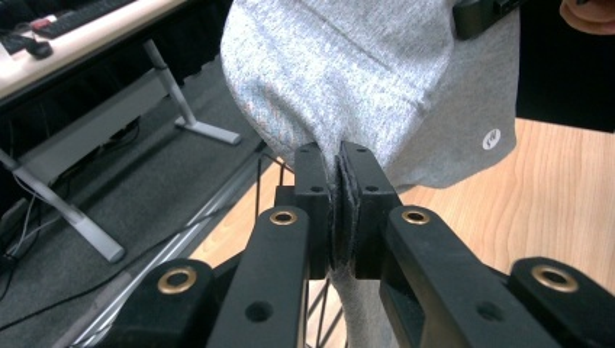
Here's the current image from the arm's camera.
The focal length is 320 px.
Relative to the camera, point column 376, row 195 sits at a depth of 0.083 metres.
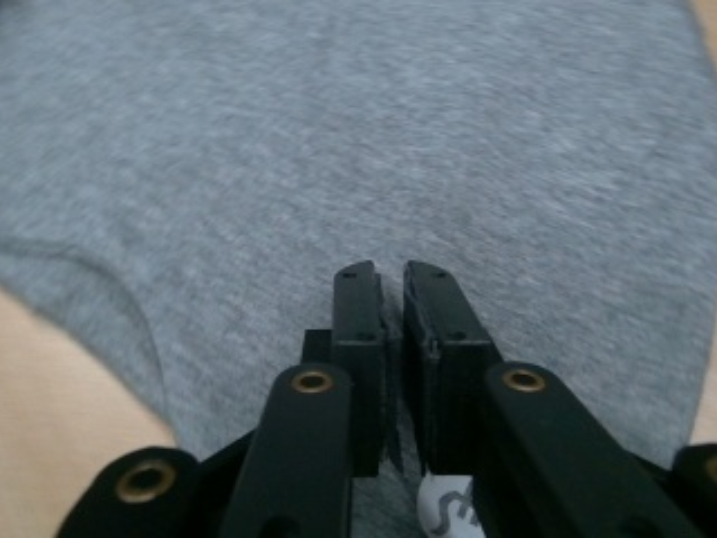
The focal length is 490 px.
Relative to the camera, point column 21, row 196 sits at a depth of 0.111 metres.
